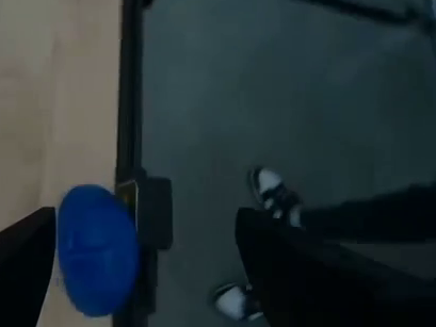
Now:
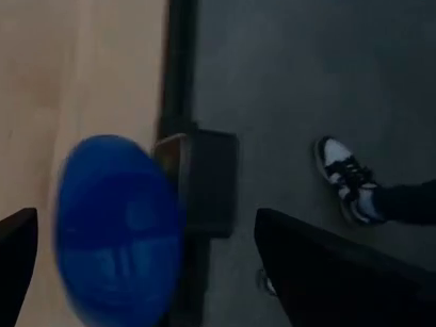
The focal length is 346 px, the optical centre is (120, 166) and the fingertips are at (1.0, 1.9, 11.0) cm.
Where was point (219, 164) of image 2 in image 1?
[159, 200]
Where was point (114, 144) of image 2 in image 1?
[92, 191]
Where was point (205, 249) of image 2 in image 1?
[154, 256]
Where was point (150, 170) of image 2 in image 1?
[116, 206]
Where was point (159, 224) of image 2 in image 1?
[123, 238]
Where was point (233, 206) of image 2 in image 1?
[171, 228]
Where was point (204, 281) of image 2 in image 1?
[154, 279]
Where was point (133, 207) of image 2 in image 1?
[107, 229]
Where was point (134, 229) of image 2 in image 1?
[109, 242]
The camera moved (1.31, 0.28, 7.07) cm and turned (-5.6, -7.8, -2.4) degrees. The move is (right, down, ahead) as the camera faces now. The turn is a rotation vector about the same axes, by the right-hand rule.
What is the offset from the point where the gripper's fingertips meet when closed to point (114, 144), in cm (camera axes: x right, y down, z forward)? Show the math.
In image 1: (92, 191)
Lens distortion: small
With the camera's turn undone = (92, 191) rotated by (5.6, 7.8, 2.4) degrees = (139, 157)
Shift in x = 139 - 114 = 25 px
Pixels from centre = 139 - 120 = 19 px
Depth = (focal length * move right - pixels from centre * move ahead) / shift = (346 * 1.31 - 19 * 7.07) / 25 = (453.26 - 134.33) / 25 = 318.93 / 25 = 12.8 cm
Right of the camera = (x - centre x) * depth / focal length = (114 - 120) * 12.8 / 346 = -0.2 cm
Down from the camera = (y - centre y) * depth / focal length = (144 - 166) * 12.8 / 346 = -0.8 cm
From the fingertips = (right, down, depth) - fingertips = (-0.2, -0.8, 12.8) - (1.0, 1.9, 11.0) = (-1.2, -2.7, 1.8) cm
Is that point where the fingertips would close? no
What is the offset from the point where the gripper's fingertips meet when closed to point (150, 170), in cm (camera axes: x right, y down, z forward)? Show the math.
In image 1: (116, 206)
Lens distortion: small, but there's too little parallax to triangulate reliably
Depth by eye ~ 12.0 cm
Right of the camera = (x - centre x) * depth / focal length = (150 - 120) * 12.0 / 346 = 1.0 cm
Down from the camera = (y - centre y) * depth / focal length = (170 - 166) * 12.0 / 346 = 0.1 cm
From the fingertips = (right, down, depth) - fingertips = (1.0, 0.1, 12.0) - (1.0, 1.9, 11.0) = (0.0, -1.8, 1.0) cm
Is that point where the fingertips would close? no
